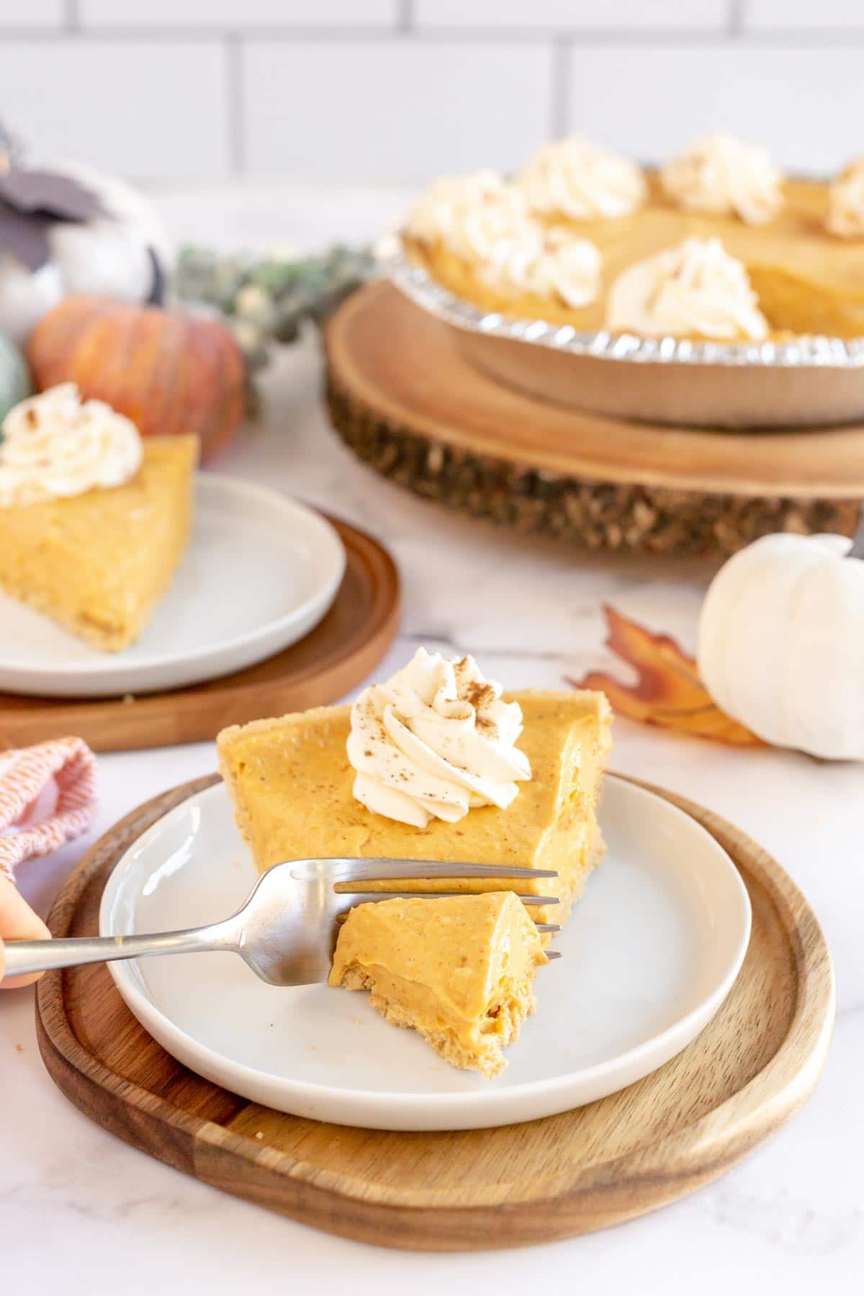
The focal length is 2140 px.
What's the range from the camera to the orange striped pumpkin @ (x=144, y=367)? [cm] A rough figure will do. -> about 86 cm
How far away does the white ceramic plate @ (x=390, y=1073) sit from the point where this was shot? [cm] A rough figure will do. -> about 54 cm
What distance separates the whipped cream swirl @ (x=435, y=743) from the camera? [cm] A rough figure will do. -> about 58 cm
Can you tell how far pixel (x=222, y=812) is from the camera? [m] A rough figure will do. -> about 0.63 m
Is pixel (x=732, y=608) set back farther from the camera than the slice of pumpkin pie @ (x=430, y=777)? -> yep
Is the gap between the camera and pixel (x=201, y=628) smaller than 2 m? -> yep
